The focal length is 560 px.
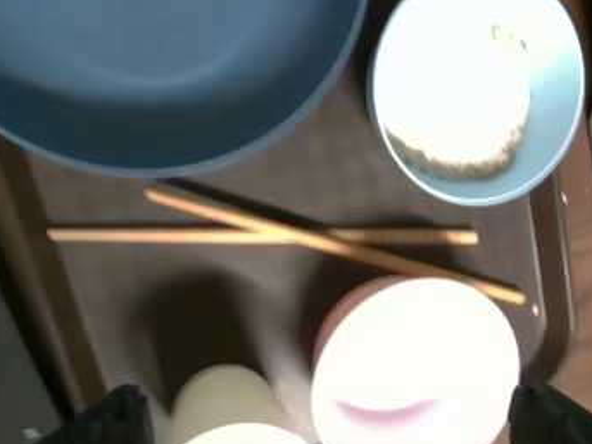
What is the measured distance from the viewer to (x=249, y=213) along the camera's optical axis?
1.021 ft

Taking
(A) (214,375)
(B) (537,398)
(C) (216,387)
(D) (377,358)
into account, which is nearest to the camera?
(B) (537,398)

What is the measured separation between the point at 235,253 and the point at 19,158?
118 millimetres

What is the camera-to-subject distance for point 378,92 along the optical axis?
0.298 metres

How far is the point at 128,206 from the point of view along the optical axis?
29.9cm

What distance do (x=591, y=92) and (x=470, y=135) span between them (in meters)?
0.099

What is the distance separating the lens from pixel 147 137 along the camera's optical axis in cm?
27.4

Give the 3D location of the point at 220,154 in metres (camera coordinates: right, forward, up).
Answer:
(-0.035, 0.261, 0.031)

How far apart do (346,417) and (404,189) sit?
5.47 inches

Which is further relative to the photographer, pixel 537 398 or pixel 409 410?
pixel 409 410

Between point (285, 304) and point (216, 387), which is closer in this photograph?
point (216, 387)

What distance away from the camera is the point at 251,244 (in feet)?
1.034

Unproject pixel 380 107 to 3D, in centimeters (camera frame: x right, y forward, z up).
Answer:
(4.2, 27.2, 5.6)

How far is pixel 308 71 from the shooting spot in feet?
0.901

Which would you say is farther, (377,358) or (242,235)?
(377,358)

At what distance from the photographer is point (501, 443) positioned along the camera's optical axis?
0.378m

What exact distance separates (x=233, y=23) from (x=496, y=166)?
0.165 metres

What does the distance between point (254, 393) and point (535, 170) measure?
0.191 m

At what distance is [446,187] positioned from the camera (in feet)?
0.995

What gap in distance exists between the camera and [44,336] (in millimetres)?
299

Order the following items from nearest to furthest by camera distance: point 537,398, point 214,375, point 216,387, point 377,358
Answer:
point 537,398 < point 216,387 < point 214,375 < point 377,358

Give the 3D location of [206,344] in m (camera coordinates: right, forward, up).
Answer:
(-0.050, 0.321, -0.069)

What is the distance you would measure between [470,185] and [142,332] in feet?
0.650
